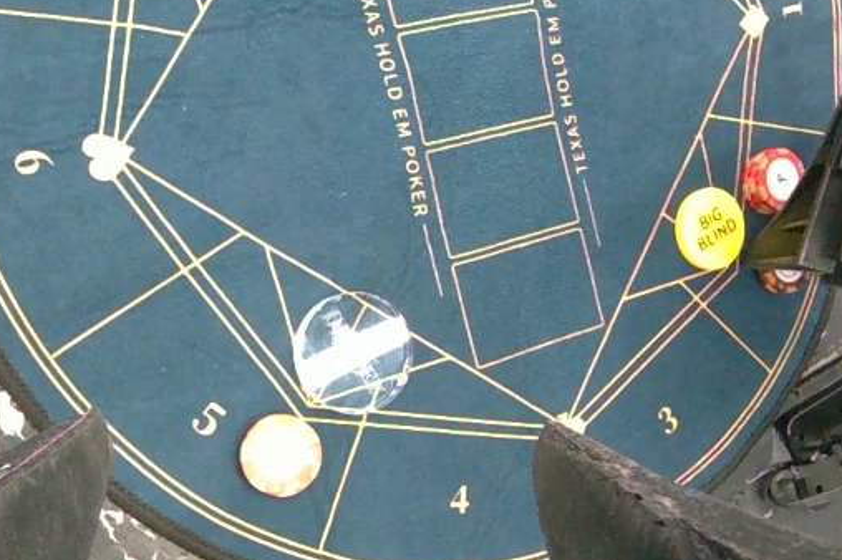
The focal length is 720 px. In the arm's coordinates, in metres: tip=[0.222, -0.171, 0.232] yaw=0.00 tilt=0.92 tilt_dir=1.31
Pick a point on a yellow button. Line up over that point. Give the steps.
Yellow button: pixel (708, 216)
Where the gripper would land: (183, 375)
Offset right in the picture ≈ 0.320 m
Offset up in the picture ≈ 0.095 m
Picture right, in the arm's axes = (cos(yaw), sin(yaw)) = (cos(0.00), sin(0.00)) = (1.000, 0.000)
Picture up, in the arm's axes = (-sin(yaw), cos(yaw)) = (0.000, 1.000)
Move = offset right × picture right + offset up × picture up = 0.320 × (1.000, 0.000) + 0.095 × (0.000, 1.000) = (0.320, 0.095) m
Goal = tip + move = (0.222, -0.171) + (0.320, 0.095) = (0.542, -0.076) m
Distance to move = √(0.320² + 0.095²) = 0.334 m
Lined up already (within 0.02 m)? 0.334 ≥ 0.02, so no
